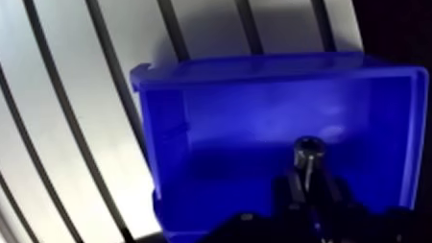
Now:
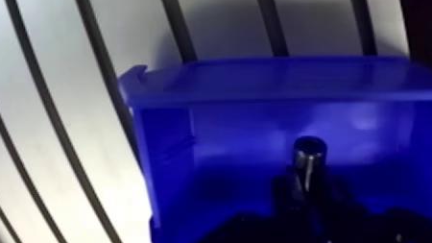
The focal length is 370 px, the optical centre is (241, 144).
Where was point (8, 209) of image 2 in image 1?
[20, 198]
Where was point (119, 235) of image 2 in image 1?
[123, 218]
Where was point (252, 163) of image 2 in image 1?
[236, 145]
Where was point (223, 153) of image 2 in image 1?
[212, 137]
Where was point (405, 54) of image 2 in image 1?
[360, 49]
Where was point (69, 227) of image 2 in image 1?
[77, 211]
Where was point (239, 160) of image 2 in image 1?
[226, 143]
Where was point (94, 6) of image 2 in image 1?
[105, 16]
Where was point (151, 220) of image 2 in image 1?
[153, 193]
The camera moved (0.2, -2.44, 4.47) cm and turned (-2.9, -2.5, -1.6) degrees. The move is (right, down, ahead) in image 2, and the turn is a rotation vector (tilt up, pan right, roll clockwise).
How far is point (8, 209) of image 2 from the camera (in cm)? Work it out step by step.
Same point in image 1: (20, 198)
Lens distortion: too large to triangulate
Estimated depth ≈ 25.5 cm
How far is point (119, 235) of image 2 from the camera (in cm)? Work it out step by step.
Same point in image 1: (123, 218)
Lens distortion: too large to triangulate
Estimated depth ≈ 25.7 cm
